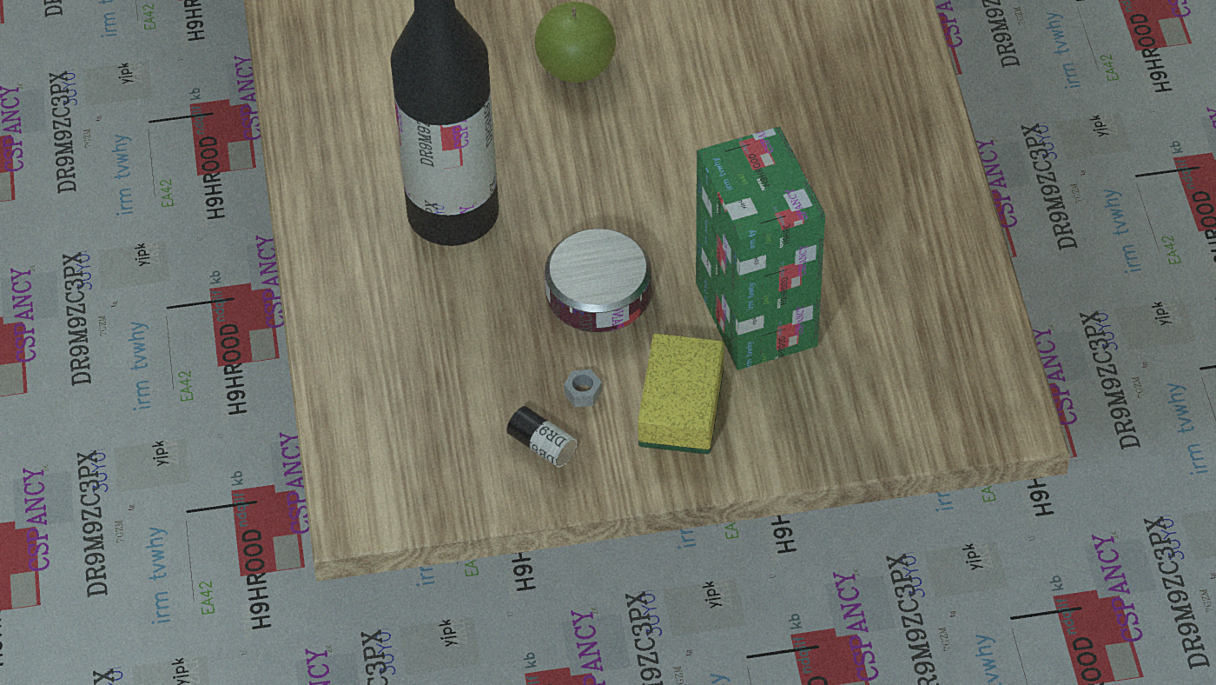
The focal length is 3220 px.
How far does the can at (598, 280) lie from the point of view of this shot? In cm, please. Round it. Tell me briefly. 255cm from the camera.
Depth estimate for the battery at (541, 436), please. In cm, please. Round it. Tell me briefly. Depth: 248cm.
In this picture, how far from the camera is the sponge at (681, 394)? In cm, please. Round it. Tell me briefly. It's 249cm away.
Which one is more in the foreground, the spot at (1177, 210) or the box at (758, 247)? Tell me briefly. The box at (758, 247) is nearer.
